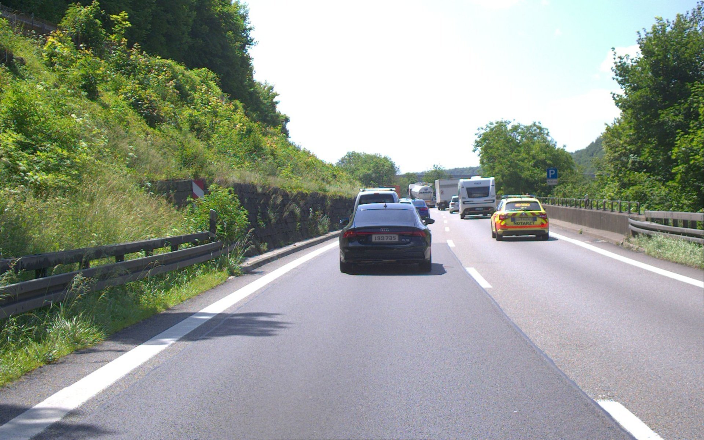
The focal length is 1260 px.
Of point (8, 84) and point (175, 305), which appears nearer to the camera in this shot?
point (175, 305)

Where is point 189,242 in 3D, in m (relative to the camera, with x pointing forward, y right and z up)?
(22.35, -2.85, -0.47)

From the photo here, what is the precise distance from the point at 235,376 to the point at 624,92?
133 ft

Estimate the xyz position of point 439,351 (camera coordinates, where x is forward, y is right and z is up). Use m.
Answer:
(12.55, 0.90, -1.34)

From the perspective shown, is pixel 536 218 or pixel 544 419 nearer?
pixel 544 419

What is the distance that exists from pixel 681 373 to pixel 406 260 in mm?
13492

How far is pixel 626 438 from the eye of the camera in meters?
8.07

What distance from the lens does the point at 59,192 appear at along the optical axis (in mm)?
21677

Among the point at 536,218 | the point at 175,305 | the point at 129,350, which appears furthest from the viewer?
the point at 536,218

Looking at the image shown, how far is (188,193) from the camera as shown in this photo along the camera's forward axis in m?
27.6

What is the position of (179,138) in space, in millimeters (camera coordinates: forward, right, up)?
(35191, -4752, 2159)

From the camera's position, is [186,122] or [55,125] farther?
[186,122]

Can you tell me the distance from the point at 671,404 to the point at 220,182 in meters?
19.7

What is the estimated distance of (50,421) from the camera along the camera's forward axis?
339 inches

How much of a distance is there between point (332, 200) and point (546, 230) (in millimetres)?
15163

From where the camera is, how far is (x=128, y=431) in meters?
8.25

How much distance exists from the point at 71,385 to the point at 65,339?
233cm

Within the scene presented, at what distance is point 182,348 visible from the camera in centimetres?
1266

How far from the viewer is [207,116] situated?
4325 cm

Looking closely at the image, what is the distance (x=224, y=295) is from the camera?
19474mm

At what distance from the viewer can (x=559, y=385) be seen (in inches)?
403

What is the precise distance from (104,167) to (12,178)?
3.68m

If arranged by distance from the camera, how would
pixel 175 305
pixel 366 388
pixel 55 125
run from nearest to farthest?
1. pixel 366 388
2. pixel 175 305
3. pixel 55 125
